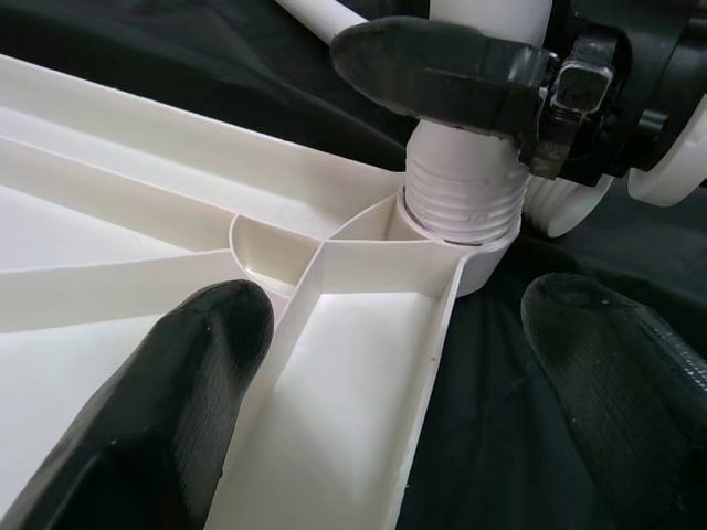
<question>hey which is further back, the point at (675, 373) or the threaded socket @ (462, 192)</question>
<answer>the threaded socket @ (462, 192)</answer>
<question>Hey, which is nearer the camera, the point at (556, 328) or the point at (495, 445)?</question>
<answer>the point at (556, 328)</answer>
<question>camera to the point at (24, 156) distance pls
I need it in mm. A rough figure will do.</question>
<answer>207 millimeters</answer>
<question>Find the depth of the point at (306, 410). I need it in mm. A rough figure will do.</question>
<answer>159 millimeters</answer>
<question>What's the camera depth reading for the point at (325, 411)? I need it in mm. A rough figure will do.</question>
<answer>159 millimeters</answer>
